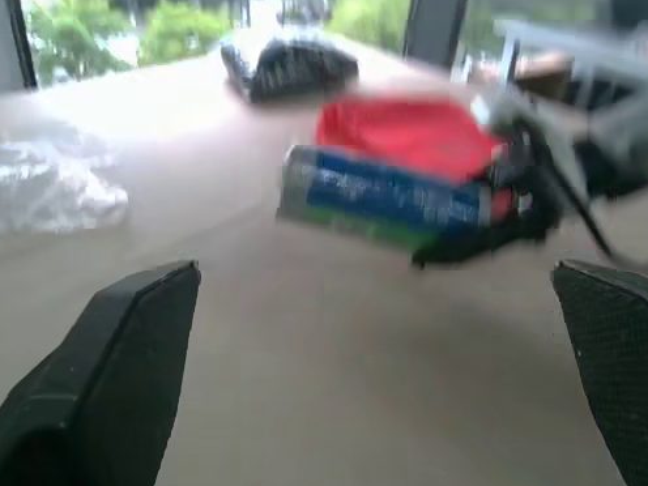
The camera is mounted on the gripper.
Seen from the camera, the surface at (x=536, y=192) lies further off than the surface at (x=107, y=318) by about 26 cm.
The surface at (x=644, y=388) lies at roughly 7 cm from the camera.
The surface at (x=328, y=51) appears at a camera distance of 71 cm.
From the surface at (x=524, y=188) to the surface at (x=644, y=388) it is 28 cm.
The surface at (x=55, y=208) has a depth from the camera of 41 cm.
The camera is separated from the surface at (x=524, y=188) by 33 cm.
